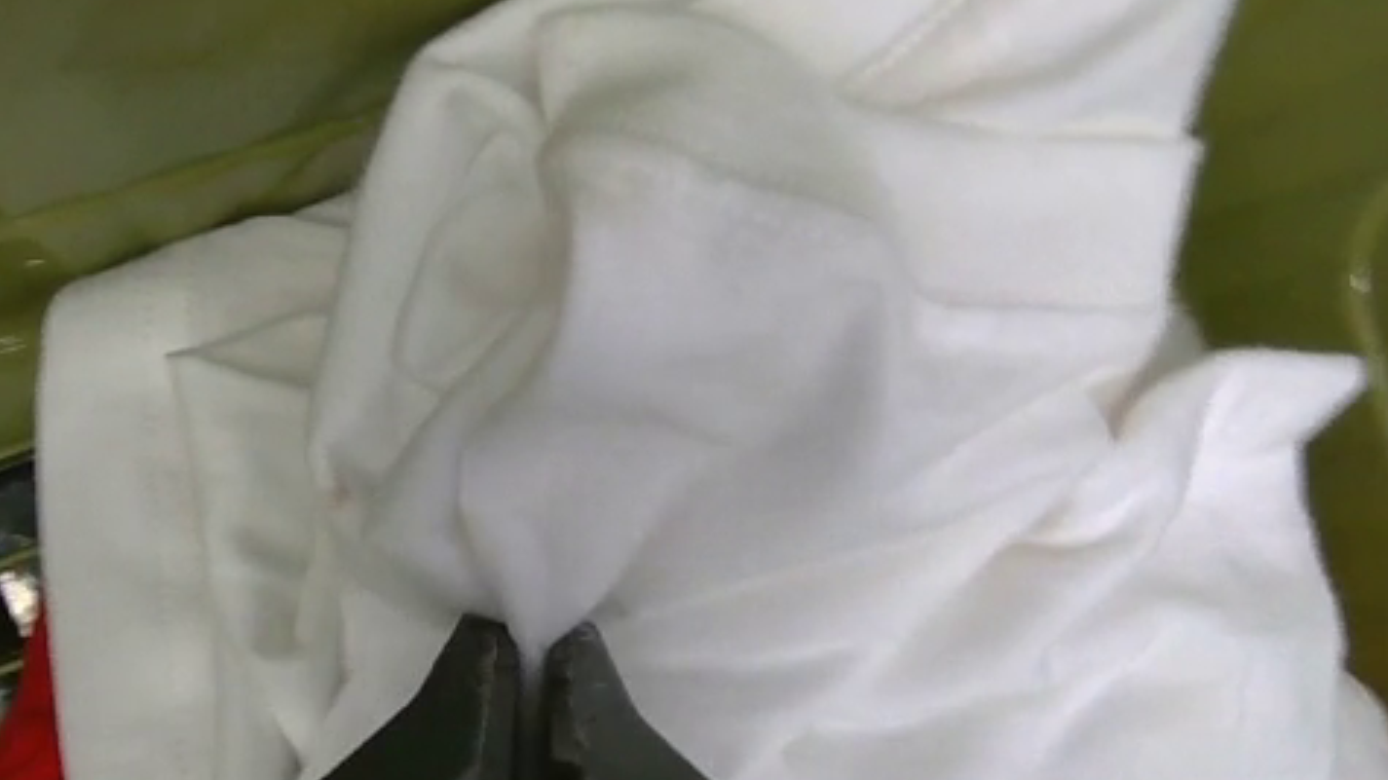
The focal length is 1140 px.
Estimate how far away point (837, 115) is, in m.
0.12
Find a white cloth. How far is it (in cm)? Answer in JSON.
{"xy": [729, 328], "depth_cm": 12.0}
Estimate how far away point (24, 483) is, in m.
0.19
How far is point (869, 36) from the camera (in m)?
0.13
